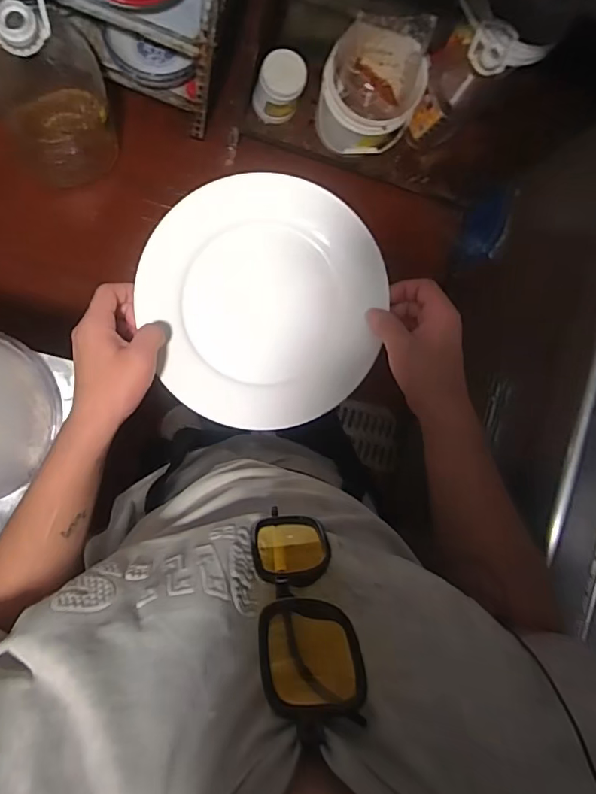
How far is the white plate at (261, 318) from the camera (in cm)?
49.2
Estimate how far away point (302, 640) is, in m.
0.243
